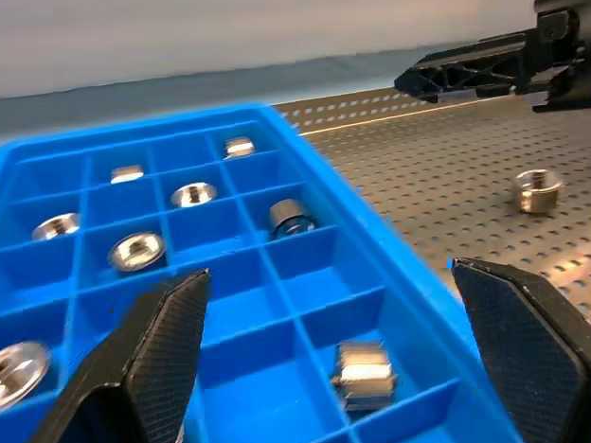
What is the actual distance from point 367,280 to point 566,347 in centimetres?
14.3

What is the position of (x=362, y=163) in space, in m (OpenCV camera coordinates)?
(0.070, -0.060, 0.389)

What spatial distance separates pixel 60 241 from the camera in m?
0.226

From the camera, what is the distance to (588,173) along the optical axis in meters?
0.371

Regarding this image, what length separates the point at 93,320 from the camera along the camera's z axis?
7.72 inches

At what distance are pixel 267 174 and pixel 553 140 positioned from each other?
0.356 meters

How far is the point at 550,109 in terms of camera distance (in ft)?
0.694

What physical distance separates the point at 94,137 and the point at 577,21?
1.109ft

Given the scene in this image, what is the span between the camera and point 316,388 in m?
0.163

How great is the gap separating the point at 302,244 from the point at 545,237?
0.207 metres

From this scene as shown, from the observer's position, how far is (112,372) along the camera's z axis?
0.198ft

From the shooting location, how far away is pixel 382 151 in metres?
0.413

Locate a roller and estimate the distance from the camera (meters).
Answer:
(364, 375), 0.161 meters

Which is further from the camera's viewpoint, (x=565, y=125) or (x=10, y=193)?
(x=565, y=125)

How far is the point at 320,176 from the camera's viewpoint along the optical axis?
0.242 metres

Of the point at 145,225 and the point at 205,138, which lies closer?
the point at 145,225

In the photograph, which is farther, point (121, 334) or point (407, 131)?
point (407, 131)

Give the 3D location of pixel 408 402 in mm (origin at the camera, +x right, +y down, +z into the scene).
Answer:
(43, 69, 140)
